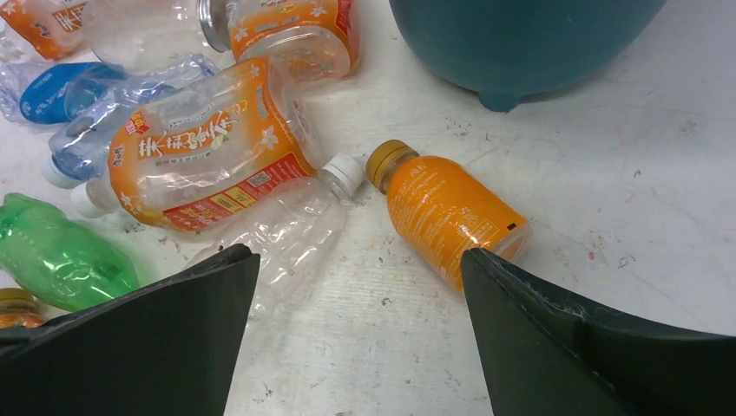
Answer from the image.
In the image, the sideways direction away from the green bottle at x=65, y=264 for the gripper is right.
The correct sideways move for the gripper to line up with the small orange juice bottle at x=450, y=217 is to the right.
